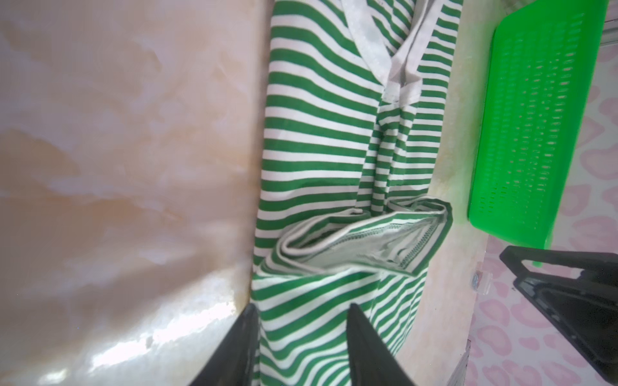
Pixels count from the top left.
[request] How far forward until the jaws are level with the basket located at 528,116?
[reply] 0.24 meters or so.
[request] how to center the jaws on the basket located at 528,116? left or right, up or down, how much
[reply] Move 0.31 meters to the right and 0.04 meters up.
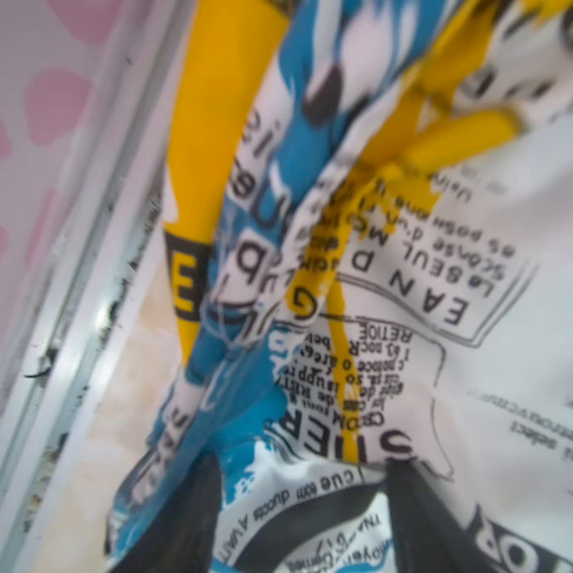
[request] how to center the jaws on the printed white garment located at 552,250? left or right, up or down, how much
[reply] Move 0.05 meters to the right and 0.06 meters up.
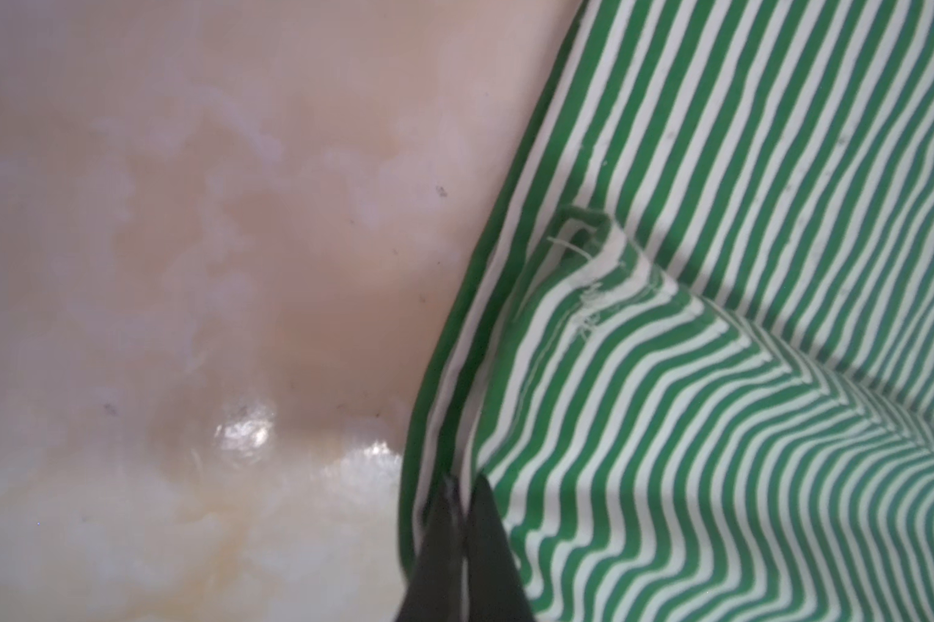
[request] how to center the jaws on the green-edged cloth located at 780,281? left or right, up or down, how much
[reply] Move 0.10 meters to the right and 0.03 meters up.
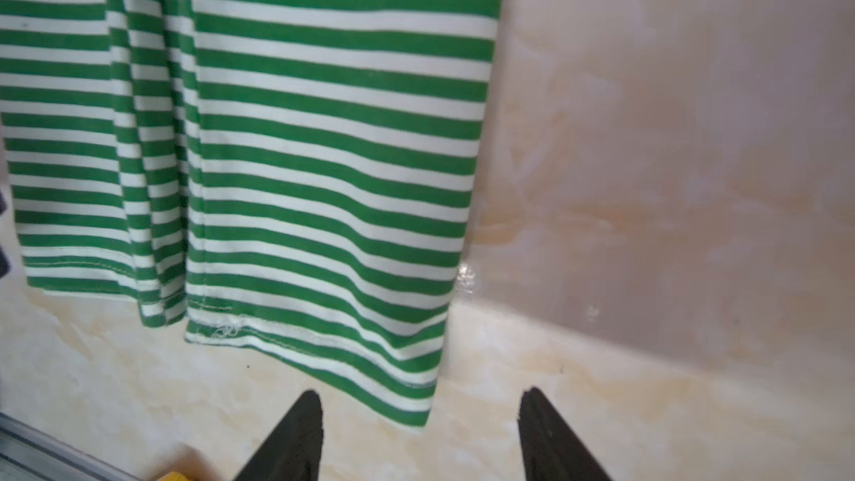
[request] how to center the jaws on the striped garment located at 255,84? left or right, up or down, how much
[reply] Move 0.05 meters to the left and 0.07 meters up.
